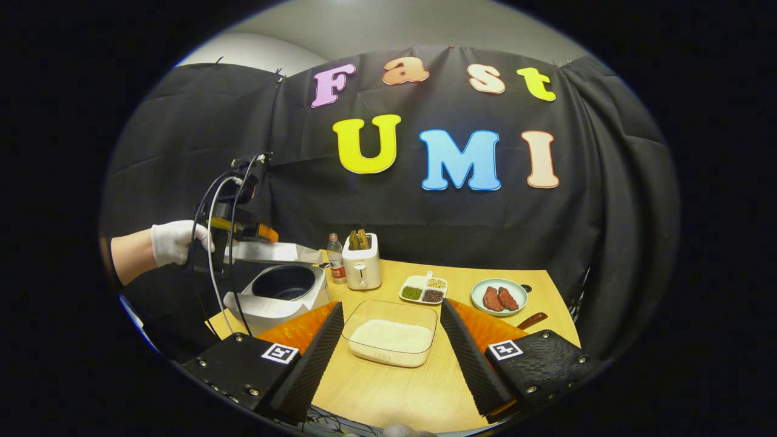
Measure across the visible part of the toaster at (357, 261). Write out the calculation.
Real size ≈ 11.6 cm
Edges: (343, 263), (378, 260)
Size in pixels = √((378 - 343)² + (263 - 260)²) = 35 px
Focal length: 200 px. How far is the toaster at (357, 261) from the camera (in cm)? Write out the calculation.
Depth = focal length · real size / size in pixels = 200 · 11.6 / 35 = 66.3 cm
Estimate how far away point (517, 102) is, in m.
0.602
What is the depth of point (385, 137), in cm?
79.1
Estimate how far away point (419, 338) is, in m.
0.410
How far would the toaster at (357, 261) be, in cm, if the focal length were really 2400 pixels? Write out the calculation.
Depth = focal length · real size / size in pixels = 2400 · 11.6 / 35 = 795.4 cm
